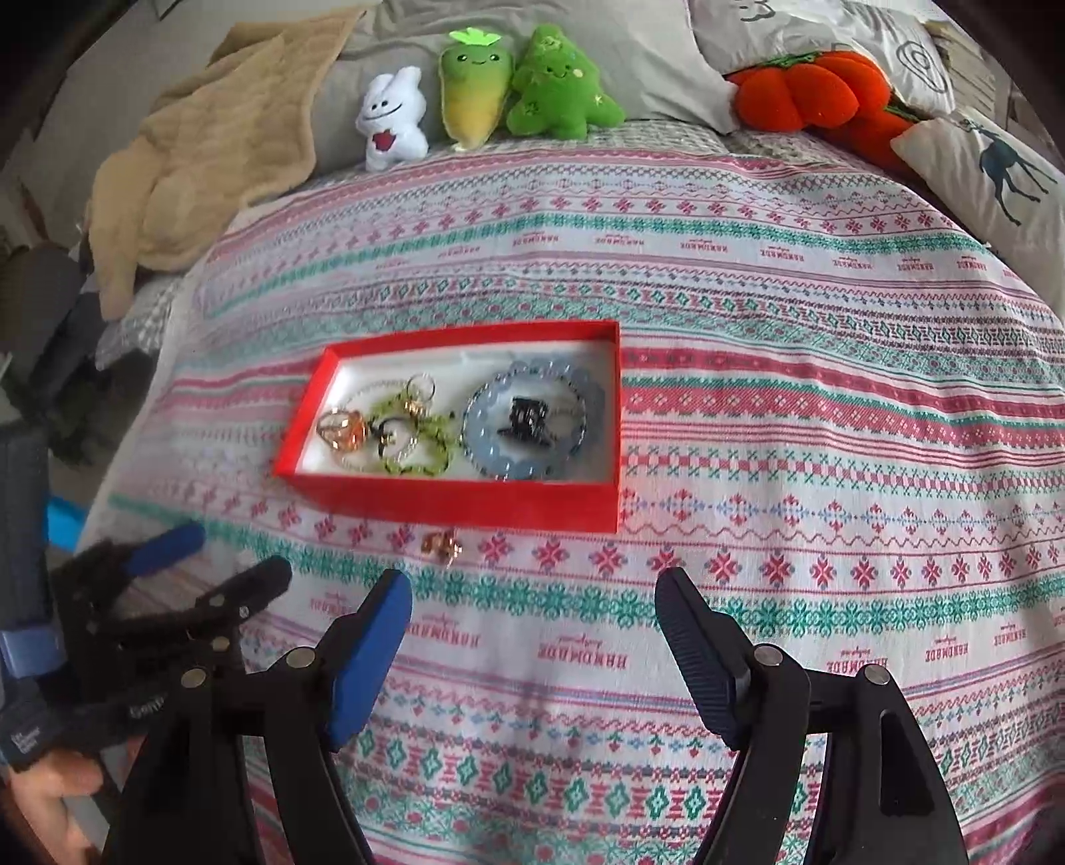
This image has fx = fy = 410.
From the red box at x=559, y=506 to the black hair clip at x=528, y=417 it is 1.7 inches.
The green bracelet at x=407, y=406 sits 8.3 inches from the camera.
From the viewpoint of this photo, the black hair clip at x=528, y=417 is 7.3 inches away.
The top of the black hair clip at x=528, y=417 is 1.9 inches above the bed.
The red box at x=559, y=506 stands 1.9 inches high.
